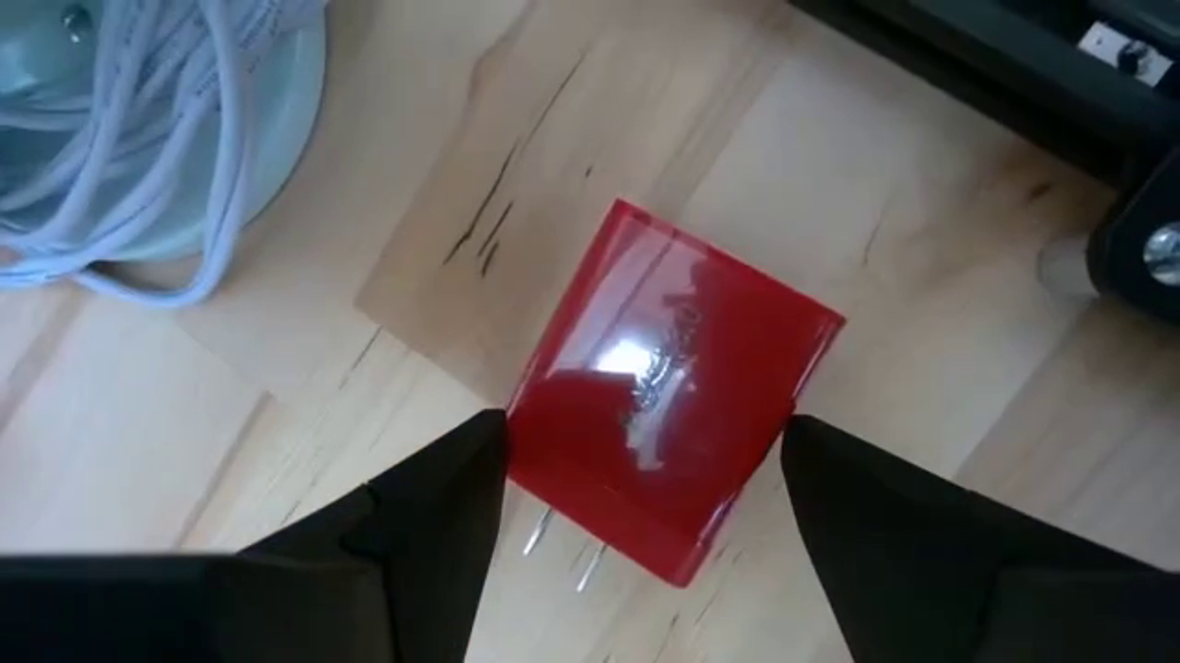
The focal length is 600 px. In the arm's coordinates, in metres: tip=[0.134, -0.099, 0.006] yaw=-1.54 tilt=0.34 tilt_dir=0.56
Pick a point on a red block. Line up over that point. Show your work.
Red block: at (673, 398)
Spot straight below the gripper: (648, 435)
Error right in the image ≈ 0.004 m
Error up in the image ≈ 0.007 m
Image right, in the arm's axes = (cos(yaw), sin(yaw)) = (cos(-1.54), sin(-1.54)) = (0.031, -1.000)
Image up, in the arm's axes = (-sin(yaw), cos(yaw)) = (1.000, 0.031)
Move = error right · image right + error up · image up = 0.004 · (0.031, -1.000) + 0.007 · (1.000, 0.031) = (0.007, -0.004) m
New position = tip + move = (0.134, -0.099) + (0.007, -0.004) = (0.141, -0.103) m
Length of the move = √(0.007² + (-0.004)²) = 0.008 m
Lined up to begin with (within 0.02 m)? 0.008 < 0.02, so yes
